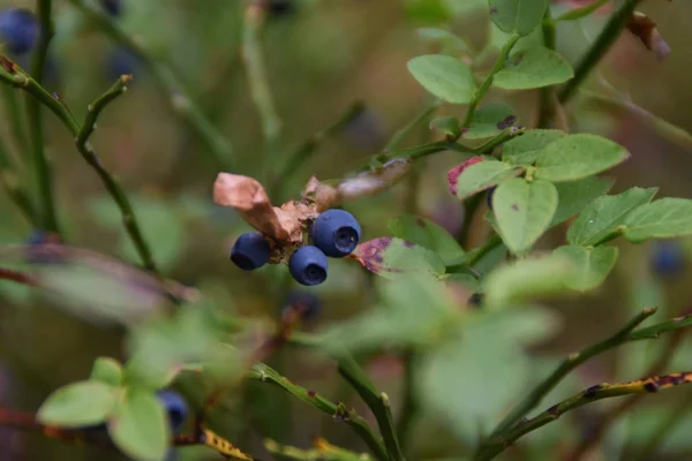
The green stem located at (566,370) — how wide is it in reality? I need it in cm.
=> I'd put it at 0.2 cm.
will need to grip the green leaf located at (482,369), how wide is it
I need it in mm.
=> That'd be about 11 mm.
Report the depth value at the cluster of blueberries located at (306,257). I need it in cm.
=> Estimated at 19.6 cm.
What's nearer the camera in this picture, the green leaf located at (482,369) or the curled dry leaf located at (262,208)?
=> The nearer one is the green leaf.
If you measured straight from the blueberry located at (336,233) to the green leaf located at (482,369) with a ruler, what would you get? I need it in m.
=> approx 0.053 m
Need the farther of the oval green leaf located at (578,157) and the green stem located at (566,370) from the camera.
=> The green stem is further.
